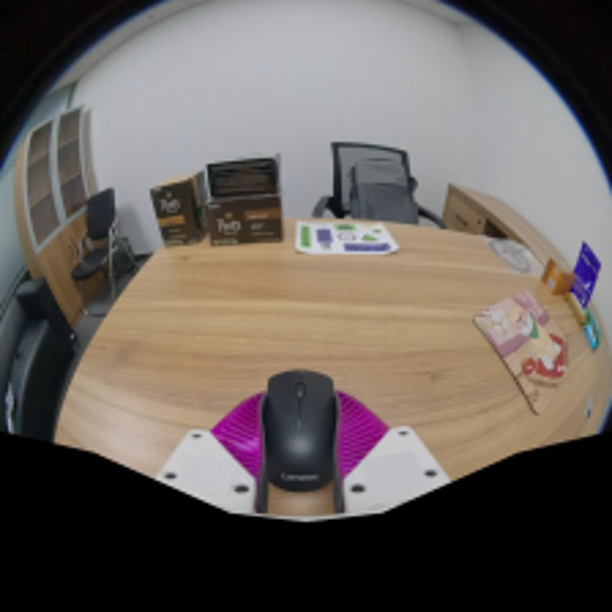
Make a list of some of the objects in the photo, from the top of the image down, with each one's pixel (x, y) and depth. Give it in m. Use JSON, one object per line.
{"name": "black office chair", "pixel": [375, 184], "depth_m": 0.978}
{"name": "black backpack", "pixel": [378, 189], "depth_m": 0.980}
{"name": "dark brown box", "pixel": [178, 203], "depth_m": 0.398}
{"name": "dark brown box", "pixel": [233, 219], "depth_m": 0.416}
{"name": "white paper sheet", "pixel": [310, 236], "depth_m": 0.474}

